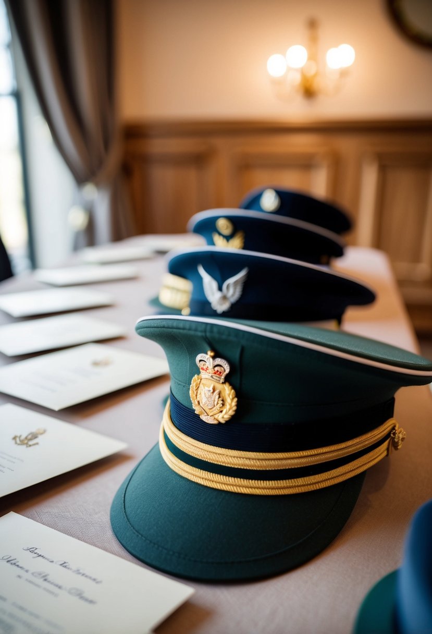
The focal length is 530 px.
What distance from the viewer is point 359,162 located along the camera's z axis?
324 centimetres

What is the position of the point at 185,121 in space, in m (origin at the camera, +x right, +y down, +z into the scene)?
(-0.19, -1.26, 3.39)

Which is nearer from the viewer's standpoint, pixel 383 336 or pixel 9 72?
pixel 383 336

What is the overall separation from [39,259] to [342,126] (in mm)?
2031

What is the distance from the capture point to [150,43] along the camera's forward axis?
3350mm

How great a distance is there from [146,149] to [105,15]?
80 cm

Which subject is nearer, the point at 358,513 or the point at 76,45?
the point at 358,513

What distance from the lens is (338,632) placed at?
377 millimetres

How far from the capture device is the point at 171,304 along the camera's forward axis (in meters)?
1.21

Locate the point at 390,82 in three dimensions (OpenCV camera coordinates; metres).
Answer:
(1.02, -1.38, 3.08)

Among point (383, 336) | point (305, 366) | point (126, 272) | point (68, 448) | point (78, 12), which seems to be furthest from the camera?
point (78, 12)

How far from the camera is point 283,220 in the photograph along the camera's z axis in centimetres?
106

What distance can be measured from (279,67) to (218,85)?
1.38 feet

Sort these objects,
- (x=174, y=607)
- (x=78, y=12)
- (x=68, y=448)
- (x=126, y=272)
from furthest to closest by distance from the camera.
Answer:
(x=78, y=12) > (x=126, y=272) > (x=68, y=448) > (x=174, y=607)

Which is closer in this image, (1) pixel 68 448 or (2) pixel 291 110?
(1) pixel 68 448

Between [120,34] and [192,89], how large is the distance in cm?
59

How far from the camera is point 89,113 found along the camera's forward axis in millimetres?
2996

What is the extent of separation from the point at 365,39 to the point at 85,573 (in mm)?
3332

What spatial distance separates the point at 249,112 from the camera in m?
3.29

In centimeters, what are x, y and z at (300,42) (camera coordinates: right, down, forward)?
(50, -163, 312)

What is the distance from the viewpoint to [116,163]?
331 centimetres

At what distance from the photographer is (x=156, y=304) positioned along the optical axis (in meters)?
1.24

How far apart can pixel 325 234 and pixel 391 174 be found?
7.98 ft
